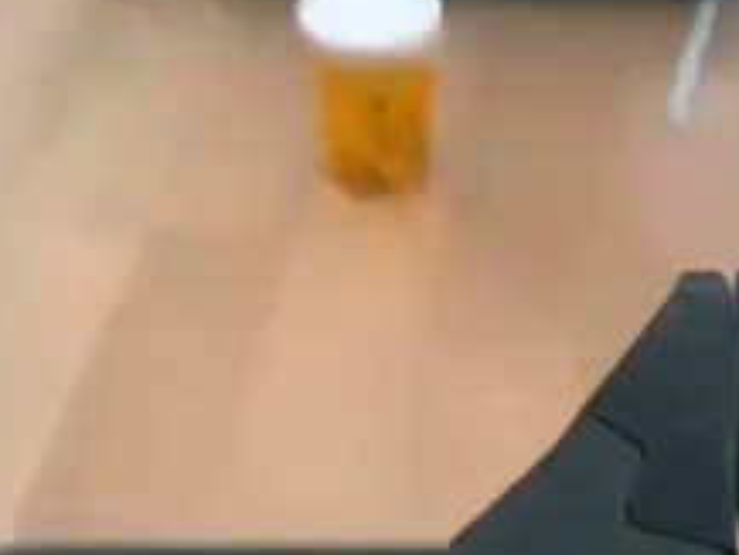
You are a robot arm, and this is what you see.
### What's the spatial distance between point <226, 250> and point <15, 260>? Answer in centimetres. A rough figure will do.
6 cm

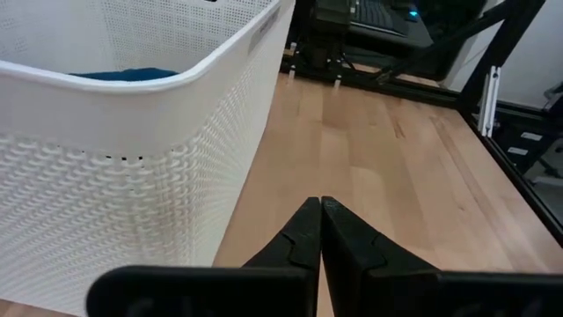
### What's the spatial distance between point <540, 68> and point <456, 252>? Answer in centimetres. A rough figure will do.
300 cm

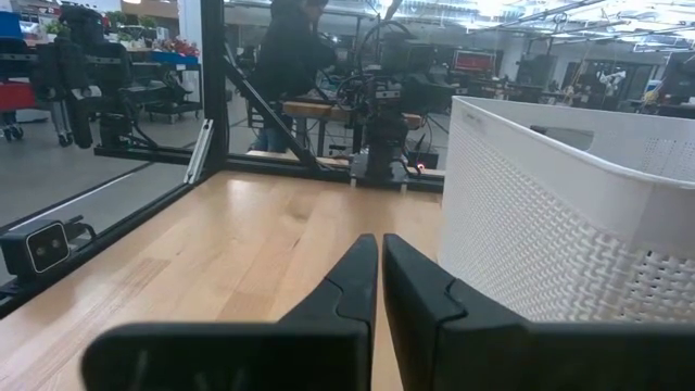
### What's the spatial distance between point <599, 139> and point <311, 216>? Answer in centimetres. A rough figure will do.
43 cm

